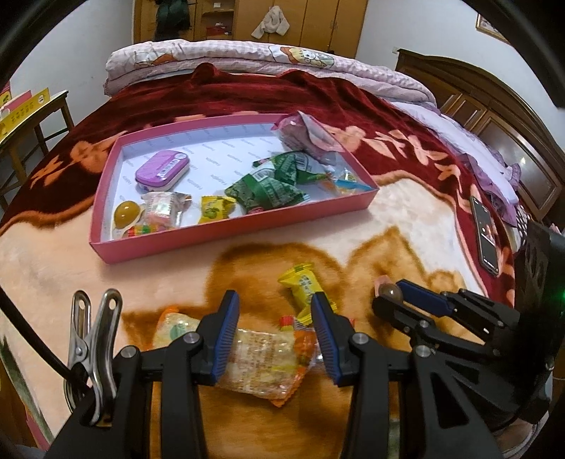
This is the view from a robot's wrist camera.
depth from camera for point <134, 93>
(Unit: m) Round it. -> about 0.49 m
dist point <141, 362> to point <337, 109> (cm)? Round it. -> about 57 cm
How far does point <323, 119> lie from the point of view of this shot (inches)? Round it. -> about 15 in
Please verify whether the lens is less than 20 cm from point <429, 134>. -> nope
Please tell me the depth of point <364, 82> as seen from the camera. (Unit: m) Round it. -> about 0.84 m
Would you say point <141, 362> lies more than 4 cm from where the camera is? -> yep
